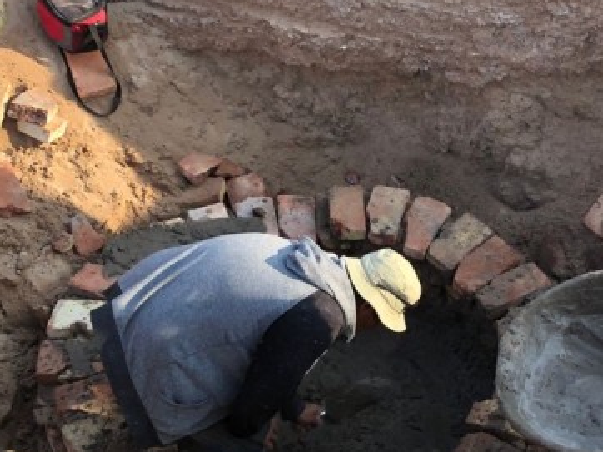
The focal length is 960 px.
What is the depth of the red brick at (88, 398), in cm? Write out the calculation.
Edges: (52, 406), (115, 397)
True span ≈ 23.5 cm
Span in the image = √((115 − 52)² + (406 − 397)²) = 64 px
Distance from the camera = focal length × true span ÷ span in the image = 960 × 23.5 ÷ 64 = 352.5 cm
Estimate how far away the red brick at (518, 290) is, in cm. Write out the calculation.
Edges: (479, 308), (543, 271)
True span ≈ 31.4 cm
Span in the image = √((543 − 479)² + (308 − 271)²) = 74 px
Distance from the camera = focal length × true span ÷ span in the image = 960 × 31.4 ÷ 74 = 407.4 cm
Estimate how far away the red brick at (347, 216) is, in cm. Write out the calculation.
Edges: (347, 185), (347, 241)
True span ≈ 24.8 cm
Span in the image = 241 − 185 = 56 px
Distance from the camera = focal length × true span ÷ span in the image = 960 × 24.8 ÷ 56 = 425.1 cm
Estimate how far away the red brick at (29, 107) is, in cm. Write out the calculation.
Edges: (7, 108), (58, 108)
True span ≈ 22.4 cm
Span in the image = 58 − 7 = 51 px
Distance from the camera = focal length × true span ÷ span in the image = 960 × 22.4 ÷ 51 = 421.6 cm
